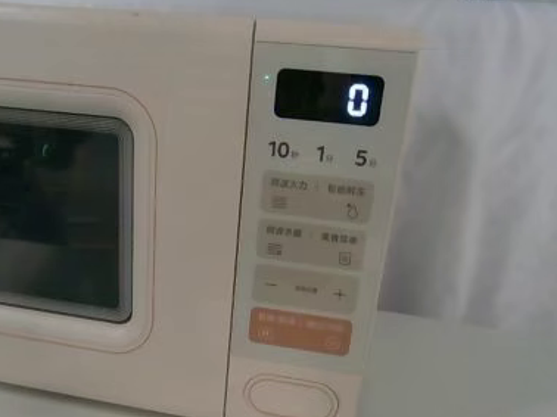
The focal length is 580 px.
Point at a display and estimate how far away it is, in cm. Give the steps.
Location: (310, 95)
Edges: (275, 92), (381, 101)
Apparent size = sqrt((381 - 275)^2 + (101 - 92)^2) = 106 px
Physical size ≈ 5.2 cm
Depth = focal length * physical size / apparent size = 580 * 5.2 / 106 = 28.5 cm
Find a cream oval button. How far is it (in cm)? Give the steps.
Location: (299, 400)
Edges: (244, 391), (336, 406)
Apparent size = sqrt((336 - 244)^2 + (406 - 391)^2) = 93 px
Physical size ≈ 5.6 cm
Depth = focal length * physical size / apparent size = 580 * 5.6 / 93 = 34.9 cm
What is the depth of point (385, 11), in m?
0.572
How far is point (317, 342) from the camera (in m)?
0.335
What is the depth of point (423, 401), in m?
0.437
